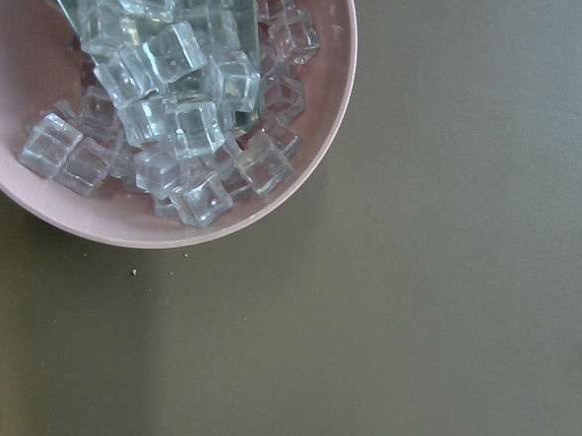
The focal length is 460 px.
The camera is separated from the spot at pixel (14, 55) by 251 mm.
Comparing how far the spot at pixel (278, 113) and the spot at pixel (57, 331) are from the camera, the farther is the spot at pixel (57, 331).
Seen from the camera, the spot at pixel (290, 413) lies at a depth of 337 mm.
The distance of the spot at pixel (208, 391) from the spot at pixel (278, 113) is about 204 mm.
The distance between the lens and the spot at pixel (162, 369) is 325 mm.
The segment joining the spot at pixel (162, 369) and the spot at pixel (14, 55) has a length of 222 mm.
